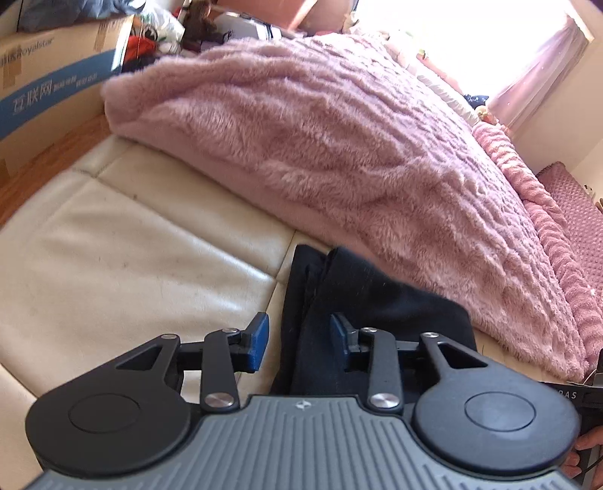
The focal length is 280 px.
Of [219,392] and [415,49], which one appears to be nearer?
[219,392]

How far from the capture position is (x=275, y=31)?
1.089 meters

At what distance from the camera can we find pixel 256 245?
0.792 feet

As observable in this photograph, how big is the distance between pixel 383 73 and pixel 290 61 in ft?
3.062

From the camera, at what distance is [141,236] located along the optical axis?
0.628 feet

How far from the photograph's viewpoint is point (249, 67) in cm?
28.0

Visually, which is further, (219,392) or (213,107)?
(213,107)

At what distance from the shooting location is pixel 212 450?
4.3 centimetres

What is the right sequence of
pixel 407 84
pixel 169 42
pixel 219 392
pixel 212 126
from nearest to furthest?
pixel 219 392, pixel 212 126, pixel 169 42, pixel 407 84

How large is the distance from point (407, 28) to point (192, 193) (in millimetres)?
2514

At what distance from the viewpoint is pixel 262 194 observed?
25.9cm

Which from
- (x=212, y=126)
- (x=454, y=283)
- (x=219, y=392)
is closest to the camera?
(x=219, y=392)

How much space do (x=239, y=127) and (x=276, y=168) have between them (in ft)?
0.189

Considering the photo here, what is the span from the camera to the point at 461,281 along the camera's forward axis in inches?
12.91

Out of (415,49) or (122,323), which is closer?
(122,323)

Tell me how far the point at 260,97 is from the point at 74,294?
0.262m

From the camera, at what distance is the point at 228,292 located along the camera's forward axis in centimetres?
20.4

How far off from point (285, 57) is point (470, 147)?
3.339 ft

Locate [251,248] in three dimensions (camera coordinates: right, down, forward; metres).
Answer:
(-0.043, -0.002, 0.237)

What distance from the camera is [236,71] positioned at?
0.272 metres

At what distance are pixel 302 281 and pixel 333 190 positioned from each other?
0.115 meters

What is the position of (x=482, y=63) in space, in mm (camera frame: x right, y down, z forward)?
(1616, -1679, 1695)

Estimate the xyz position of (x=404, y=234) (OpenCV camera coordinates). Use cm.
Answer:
(11.8, -2.0, 30.9)
